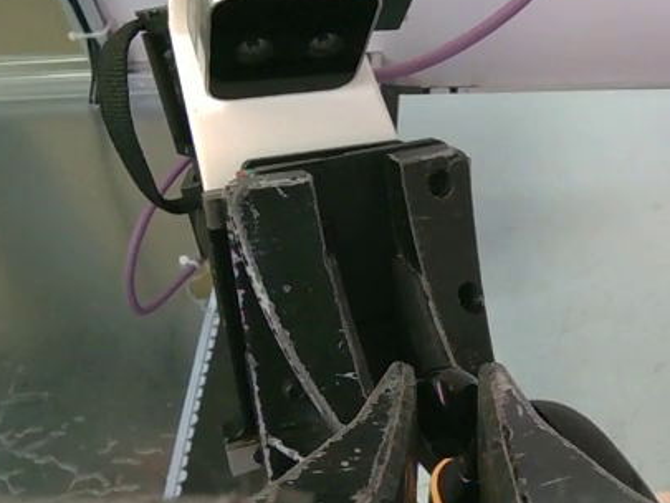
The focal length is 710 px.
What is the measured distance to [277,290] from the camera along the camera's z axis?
7.11 inches

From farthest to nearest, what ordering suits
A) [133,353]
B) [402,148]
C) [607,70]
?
[607,70]
[133,353]
[402,148]

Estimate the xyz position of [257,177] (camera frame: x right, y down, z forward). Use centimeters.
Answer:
(-1.9, -1.8, 18.7)

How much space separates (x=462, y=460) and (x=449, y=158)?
8.2cm

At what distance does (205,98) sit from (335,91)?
0.118 ft

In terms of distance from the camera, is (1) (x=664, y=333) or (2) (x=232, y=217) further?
(1) (x=664, y=333)

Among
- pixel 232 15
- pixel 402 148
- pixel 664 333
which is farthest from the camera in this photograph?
pixel 664 333

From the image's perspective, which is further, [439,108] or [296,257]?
[439,108]

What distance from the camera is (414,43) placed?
79.2 centimetres

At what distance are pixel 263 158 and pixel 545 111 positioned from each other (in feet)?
1.86

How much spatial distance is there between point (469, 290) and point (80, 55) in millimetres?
788

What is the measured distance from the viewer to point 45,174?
0.74m

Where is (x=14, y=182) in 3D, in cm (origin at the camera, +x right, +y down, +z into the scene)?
(-30.2, -6.4, 74.1)

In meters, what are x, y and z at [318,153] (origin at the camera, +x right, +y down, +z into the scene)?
(-0.004, -0.028, 0.208)

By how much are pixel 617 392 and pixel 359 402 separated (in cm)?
37.5

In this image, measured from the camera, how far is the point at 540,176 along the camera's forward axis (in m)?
0.65

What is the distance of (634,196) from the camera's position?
615 mm

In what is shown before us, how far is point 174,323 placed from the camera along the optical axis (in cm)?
59.3

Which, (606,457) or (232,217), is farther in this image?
(232,217)

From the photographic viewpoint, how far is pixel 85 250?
664mm

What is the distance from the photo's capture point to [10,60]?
0.89m

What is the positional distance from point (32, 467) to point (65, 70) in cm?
49.1

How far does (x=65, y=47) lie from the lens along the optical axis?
2.946 ft
